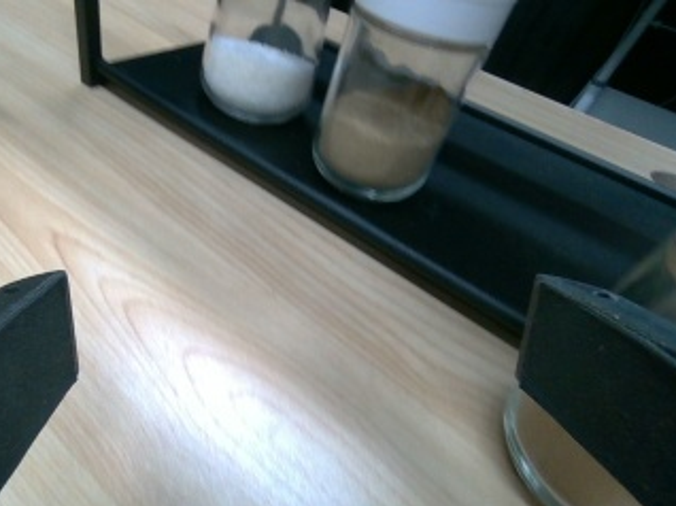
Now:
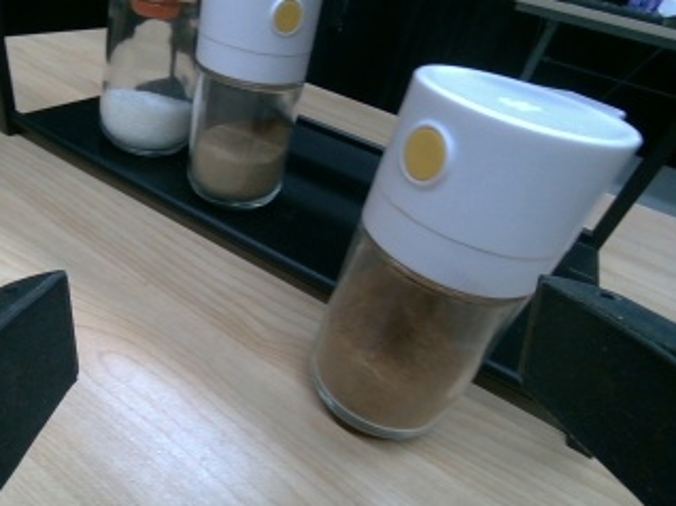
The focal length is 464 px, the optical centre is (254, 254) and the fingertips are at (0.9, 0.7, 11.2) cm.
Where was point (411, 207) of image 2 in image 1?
out of view
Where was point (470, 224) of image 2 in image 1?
out of view
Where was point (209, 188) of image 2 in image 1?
[341, 170]
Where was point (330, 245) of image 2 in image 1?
[502, 260]
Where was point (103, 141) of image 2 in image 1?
[202, 101]
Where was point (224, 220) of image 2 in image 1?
[361, 213]
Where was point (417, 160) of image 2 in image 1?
out of view
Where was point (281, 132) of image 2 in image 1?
[443, 108]
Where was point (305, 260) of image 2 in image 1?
[469, 277]
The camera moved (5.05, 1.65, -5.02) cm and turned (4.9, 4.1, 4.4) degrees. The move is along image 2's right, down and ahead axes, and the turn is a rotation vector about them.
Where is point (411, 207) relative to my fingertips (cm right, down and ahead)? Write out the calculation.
Same point in image 1: out of view, so can't triangulate
Depth by eye ~ 12.9 cm
Right of the camera = (x - centre x) * depth / focal length = (411 - 254) * 12.9 / 464 = 4.4 cm
Down from the camera = (y - centre y) * depth / focal length = (207 - 254) * 12.9 / 464 = -1.3 cm
From the fingertips = (right, down, depth) - fingertips = (4.4, -1.3, 12.9) - (0.9, 0.7, 11.2) = (3.5, -2.0, 1.7) cm
If I closed now, would that point be between the fingertips? no
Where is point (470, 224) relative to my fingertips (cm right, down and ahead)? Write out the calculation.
Same point in image 1: out of view, so can't triangulate
Depth by eye ~ 12.0 cm
Right of the camera = (x - centre x) * depth / focal length = (470 - 254) * 12.0 / 464 = 5.6 cm
Down from the camera = (y - centre y) * depth / focal length = (224 - 254) * 12.0 / 464 = -0.8 cm
From the fingertips = (right, down, depth) - fingertips = (5.6, -0.8, 12.0) - (0.9, 0.7, 11.2) = (4.7, -1.5, 0.8) cm
If I closed now, would that point be between the fingertips? maybe
